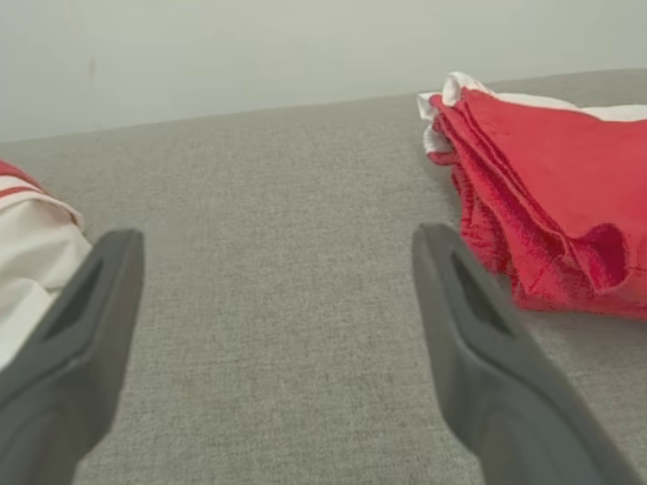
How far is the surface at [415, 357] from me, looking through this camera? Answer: The surface at [415, 357] appears at a camera distance of 24 centimeters.
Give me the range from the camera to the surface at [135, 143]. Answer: The estimated depth of the surface at [135, 143] from the camera is 42 centimeters.
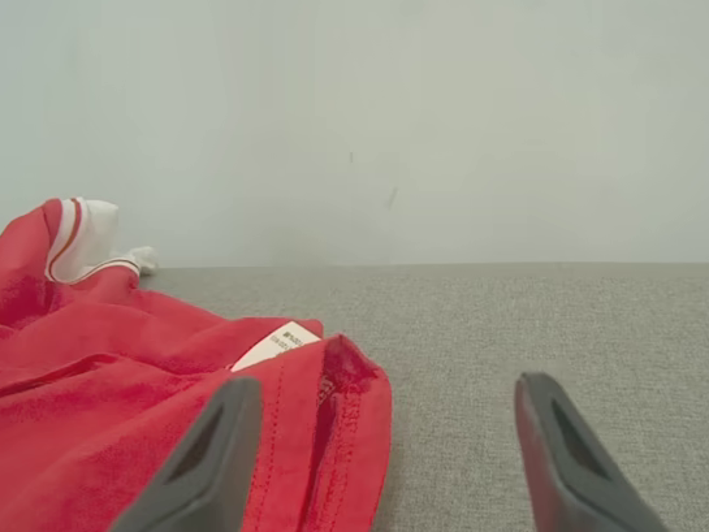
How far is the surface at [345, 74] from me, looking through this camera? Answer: The surface at [345, 74] appears at a camera distance of 55 centimeters.
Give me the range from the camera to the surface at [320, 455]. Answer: The estimated depth of the surface at [320, 455] from the camera is 20 centimeters.
